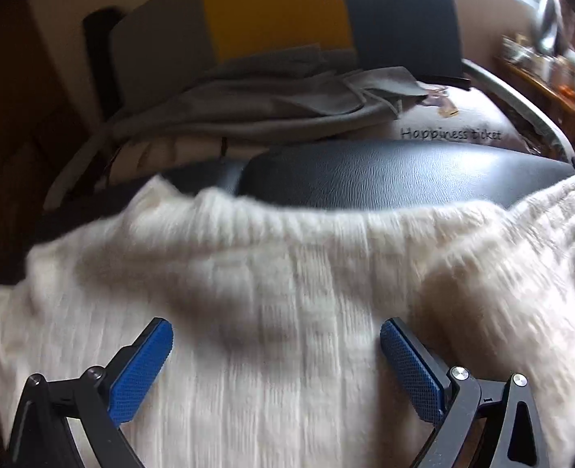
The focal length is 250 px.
What's the distance to the sweater located at 276,285 from the camera position (mm)? About 118 millimetres.
farther from camera: point 254,196 or point 285,83? Point 285,83 is further away.
Is point 451,349 nearer the camera than point 64,295, or is it the reverse? Point 451,349 is closest.
Can you measure point 139,109 to the sweater located at 276,285 (mm)? Best guess: 826 millimetres.
What is the true 3D distance from point 254,196 to point 451,349 (mm)? 177 millimetres
Is point 474,227 less than 200 millimetres away from where the picture was taken? (Y/N) Y
